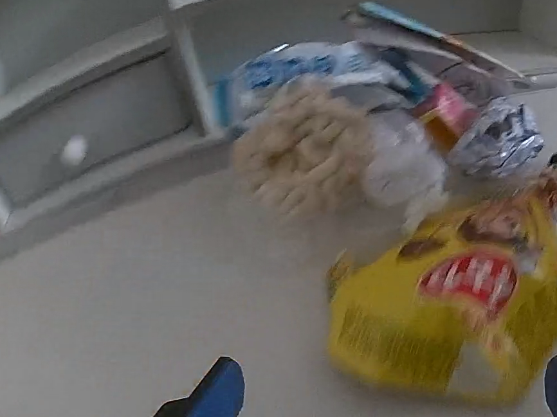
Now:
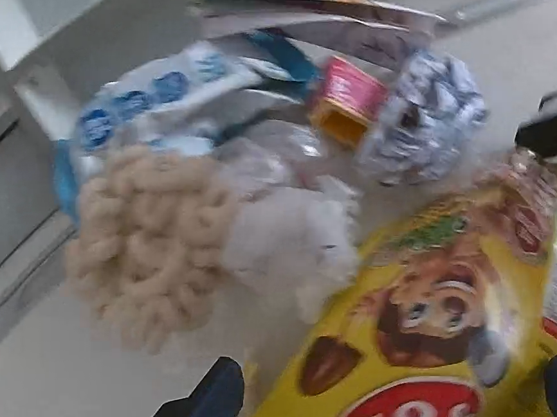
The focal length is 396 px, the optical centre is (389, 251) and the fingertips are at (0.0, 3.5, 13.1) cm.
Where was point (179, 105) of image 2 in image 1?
[328, 79]
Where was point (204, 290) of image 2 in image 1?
[340, 193]
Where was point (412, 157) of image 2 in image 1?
[489, 157]
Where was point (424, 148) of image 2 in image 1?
[497, 155]
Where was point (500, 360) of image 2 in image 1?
[531, 263]
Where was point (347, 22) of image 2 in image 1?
[455, 61]
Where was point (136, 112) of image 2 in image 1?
[294, 73]
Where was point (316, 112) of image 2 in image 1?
[424, 116]
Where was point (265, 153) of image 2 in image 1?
[389, 129]
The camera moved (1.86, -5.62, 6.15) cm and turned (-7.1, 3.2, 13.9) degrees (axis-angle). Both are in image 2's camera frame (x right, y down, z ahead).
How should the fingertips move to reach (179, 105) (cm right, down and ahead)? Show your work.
In image 1: (328, 79)
Lens distortion: too large to triangulate
Depth by eye ≈ 14.7 cm
Right of the camera ≈ -9.2 cm
Down from the camera ≈ -6.4 cm
Offset = (right, down, depth) − fingertips = (-9.2, -6.4, 14.7) − (0.0, 3.5, 13.1) = (-9.2, -9.9, 1.6) cm
Would the fingertips close on that exact spot? no
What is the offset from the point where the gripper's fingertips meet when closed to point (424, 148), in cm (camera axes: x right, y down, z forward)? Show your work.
In image 1: (497, 155)
Lens distortion: too large to triangulate
Depth by eye ≈ 15.7 cm
Right of the camera = (x − centre x) × depth ÷ focal length = (424 − 389) × 15.7 ÷ 396 = 1.4 cm
Down from the camera = (y − centre y) × depth ÷ focal length = (148 − 251) × 15.7 ÷ 396 = -4.1 cm
Offset = (right, down, depth) − fingertips = (1.4, -4.1, 15.7) − (0.0, 3.5, 13.1) = (1.4, -7.6, 2.6) cm
Would the fingertips close on that exact spot? no
